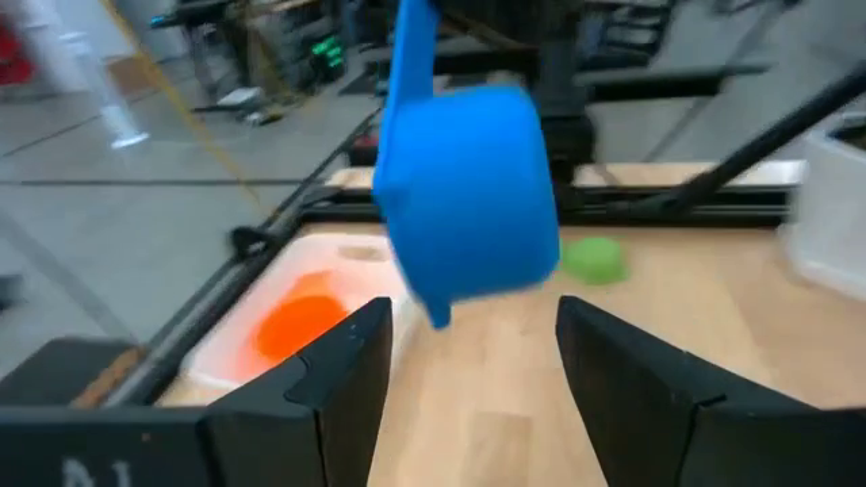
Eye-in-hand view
Prompt: How far should I advance the hand so its fingertips are level with the blue measuring cup?
Response: around 20 millimeters

Prompt: Shift the hand to face the blue measuring cup: how much over and up or down?
Response: left by 3 millimeters; up by 33 millimeters

